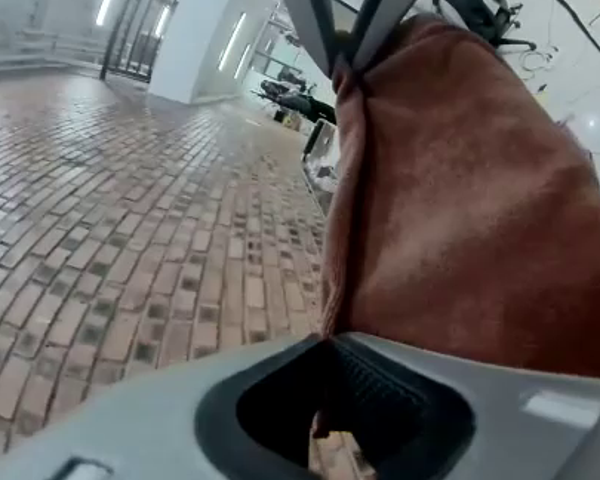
Where along the depth axis is the surface at (160, 258), counting from the camera? Tell me briefly.
Estimated at 607 mm.
What distance is there between the surface at (160, 258) and the surface at (203, 107)? Tell me briefly.
Roughly 3276 mm.
How much distance separates the camera from the surface at (420, 70)? Tell me briefly.
Around 129 mm.
How far does the camera sit from the surface at (279, 86)? Answer in a sentence.
The surface at (279, 86) sits about 3090 mm away.
